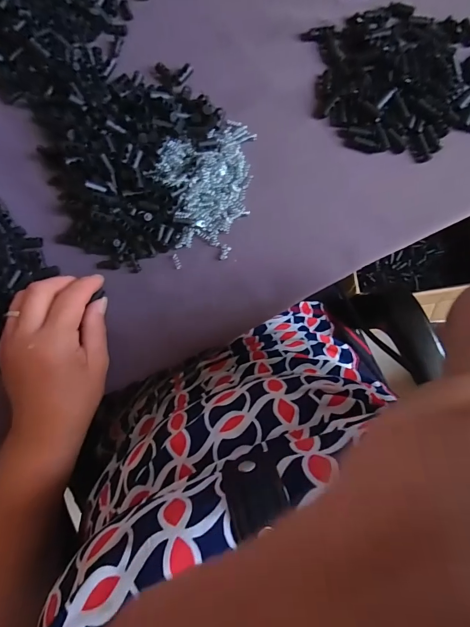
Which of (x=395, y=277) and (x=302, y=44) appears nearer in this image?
(x=302, y=44)

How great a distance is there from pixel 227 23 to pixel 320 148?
0.154 meters

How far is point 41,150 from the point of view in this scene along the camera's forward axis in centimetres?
31.6

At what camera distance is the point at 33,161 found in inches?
13.11

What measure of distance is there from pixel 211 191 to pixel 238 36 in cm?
15.9

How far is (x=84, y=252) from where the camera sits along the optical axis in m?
0.319

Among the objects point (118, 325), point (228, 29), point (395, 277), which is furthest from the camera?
point (395, 277)

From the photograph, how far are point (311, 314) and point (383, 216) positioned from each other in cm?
13.5

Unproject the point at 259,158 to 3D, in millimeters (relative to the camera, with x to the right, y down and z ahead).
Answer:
(23, -142, 324)

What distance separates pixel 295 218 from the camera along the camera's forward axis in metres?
0.321

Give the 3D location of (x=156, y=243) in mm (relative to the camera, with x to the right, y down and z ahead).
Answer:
(-69, -61, 312)

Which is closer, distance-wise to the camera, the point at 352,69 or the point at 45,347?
the point at 45,347

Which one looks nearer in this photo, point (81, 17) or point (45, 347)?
point (45, 347)

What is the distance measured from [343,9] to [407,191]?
0.603ft

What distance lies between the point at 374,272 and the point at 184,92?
1.768 ft

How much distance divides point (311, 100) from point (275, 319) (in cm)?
21.7

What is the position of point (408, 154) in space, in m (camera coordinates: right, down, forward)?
(0.159, -0.146, 0.325)

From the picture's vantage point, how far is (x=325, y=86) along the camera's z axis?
0.329m

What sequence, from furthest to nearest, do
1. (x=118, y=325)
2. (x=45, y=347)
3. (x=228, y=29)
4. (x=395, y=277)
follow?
(x=395, y=277) > (x=228, y=29) > (x=118, y=325) > (x=45, y=347)

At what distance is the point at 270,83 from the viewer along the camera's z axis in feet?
1.093

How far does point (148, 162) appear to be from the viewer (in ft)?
1.017

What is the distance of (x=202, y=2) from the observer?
1.116 feet

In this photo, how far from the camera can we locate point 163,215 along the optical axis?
0.307 meters
